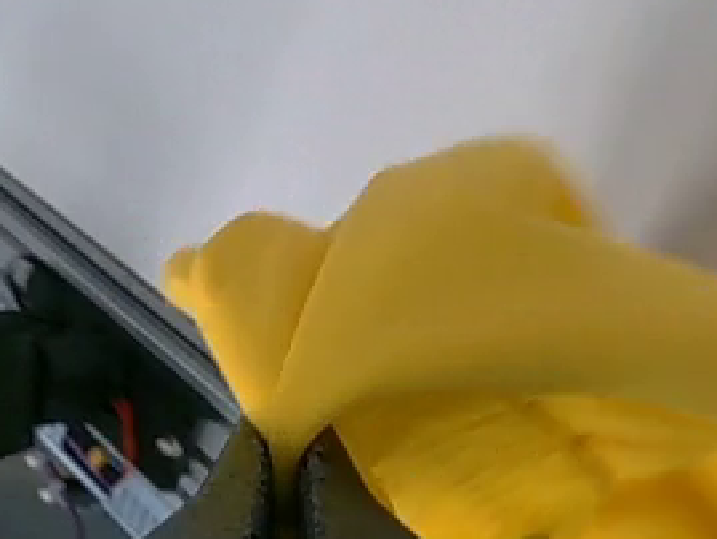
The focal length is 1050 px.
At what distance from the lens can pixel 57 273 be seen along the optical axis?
0.713 meters

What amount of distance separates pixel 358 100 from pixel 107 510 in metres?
0.335

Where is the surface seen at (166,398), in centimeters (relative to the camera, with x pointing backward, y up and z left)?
(-66.5, -8.4, 12.4)

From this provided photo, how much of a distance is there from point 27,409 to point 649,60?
391 millimetres

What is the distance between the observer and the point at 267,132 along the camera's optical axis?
2.037 feet

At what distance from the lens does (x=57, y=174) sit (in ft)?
2.419

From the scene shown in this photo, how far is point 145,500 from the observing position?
2.244 feet

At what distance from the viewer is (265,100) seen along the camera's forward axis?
620 millimetres

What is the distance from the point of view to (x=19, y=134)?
0.762 m

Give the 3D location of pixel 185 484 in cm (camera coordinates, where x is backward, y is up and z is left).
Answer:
(-65.4, -13.6, 11.1)

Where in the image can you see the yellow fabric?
(630,398)

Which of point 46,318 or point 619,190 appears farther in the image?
point 46,318

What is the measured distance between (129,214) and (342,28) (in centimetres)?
20.4

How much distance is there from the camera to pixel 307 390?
14.6 cm

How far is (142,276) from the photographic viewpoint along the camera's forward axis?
69.0 cm

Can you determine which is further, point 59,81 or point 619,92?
point 59,81

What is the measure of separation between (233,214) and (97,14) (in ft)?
0.599
